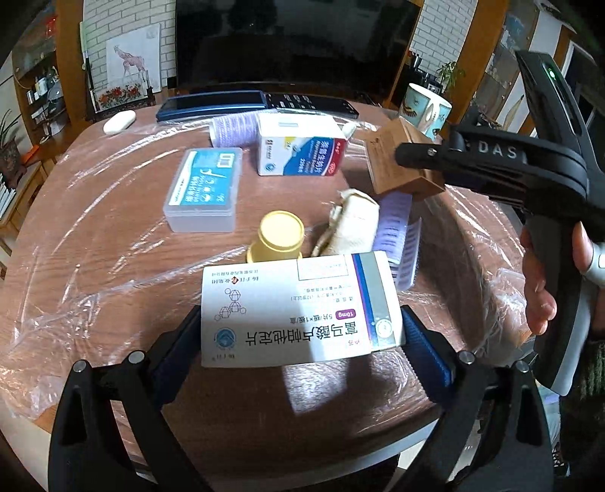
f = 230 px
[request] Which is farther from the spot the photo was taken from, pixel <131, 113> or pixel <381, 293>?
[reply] pixel <131, 113>
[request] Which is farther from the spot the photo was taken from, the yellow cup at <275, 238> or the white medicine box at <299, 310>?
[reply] the yellow cup
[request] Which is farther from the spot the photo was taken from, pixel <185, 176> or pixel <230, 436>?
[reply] pixel <185, 176>
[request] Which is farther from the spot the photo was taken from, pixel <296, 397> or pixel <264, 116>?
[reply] pixel <264, 116>
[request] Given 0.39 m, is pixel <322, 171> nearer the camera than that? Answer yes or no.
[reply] yes
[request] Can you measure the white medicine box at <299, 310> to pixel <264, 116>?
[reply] 0.179 m
